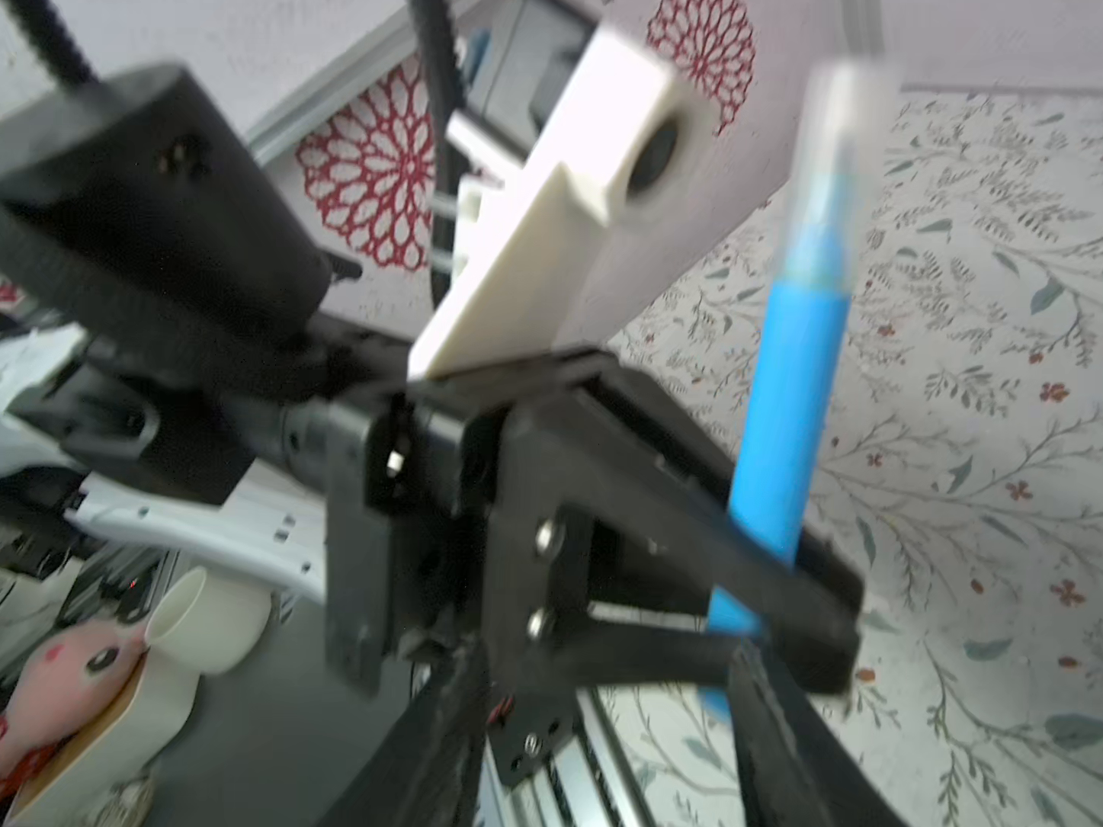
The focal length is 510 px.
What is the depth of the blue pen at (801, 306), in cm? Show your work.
Real size ≈ 1.4 cm
Endpoints: (768, 300), (847, 315)
Size in the image = √((847 - 768)² + (315 - 300)²) = 80 px
Distance from the camera = focal length · real size / size in the image = 510 · 1.4 / 80 = 8.9 cm
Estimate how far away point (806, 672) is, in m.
0.101
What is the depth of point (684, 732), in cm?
33.7
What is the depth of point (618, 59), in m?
0.099
